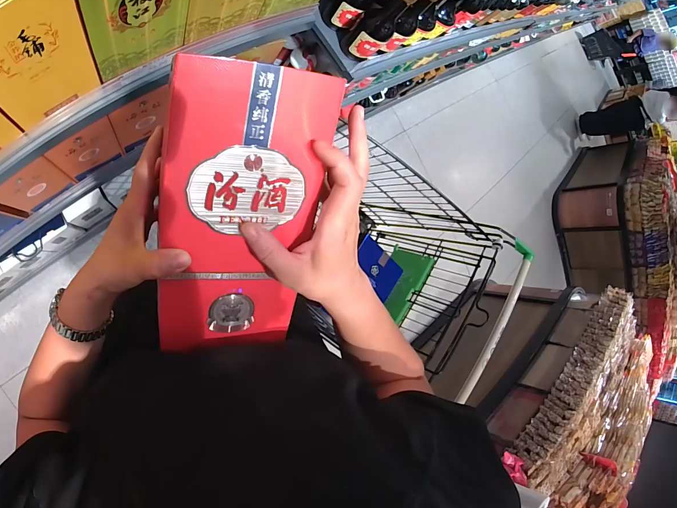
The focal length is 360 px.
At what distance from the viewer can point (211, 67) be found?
0.21m

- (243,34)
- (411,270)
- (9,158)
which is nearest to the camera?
(9,158)

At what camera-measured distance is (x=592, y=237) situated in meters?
1.80

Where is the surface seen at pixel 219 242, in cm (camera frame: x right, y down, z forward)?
(-9.7, -1.0, 27.8)

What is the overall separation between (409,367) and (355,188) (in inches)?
9.85

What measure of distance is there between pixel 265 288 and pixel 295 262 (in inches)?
2.15

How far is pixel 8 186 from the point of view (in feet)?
1.36

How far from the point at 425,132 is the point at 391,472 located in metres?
1.88

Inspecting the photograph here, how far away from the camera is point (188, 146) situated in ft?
0.75

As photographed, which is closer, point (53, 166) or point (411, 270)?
point (53, 166)

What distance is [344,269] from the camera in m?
0.31

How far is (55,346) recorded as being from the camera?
25.6 centimetres

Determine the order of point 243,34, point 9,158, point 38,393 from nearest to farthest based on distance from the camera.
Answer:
point 38,393
point 9,158
point 243,34

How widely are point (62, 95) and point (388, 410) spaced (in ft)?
1.75

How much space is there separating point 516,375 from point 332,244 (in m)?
1.34

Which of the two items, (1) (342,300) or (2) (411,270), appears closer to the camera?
(1) (342,300)

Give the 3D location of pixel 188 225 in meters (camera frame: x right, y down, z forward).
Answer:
(-0.116, -0.023, 0.257)

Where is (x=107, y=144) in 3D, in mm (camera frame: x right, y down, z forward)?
(-467, -231, 591)

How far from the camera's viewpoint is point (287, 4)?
1.571ft

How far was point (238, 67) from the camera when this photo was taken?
216 millimetres

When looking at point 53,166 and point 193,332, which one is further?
point 53,166

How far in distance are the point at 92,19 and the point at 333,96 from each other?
0.28m

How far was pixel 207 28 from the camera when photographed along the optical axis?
0.42 metres
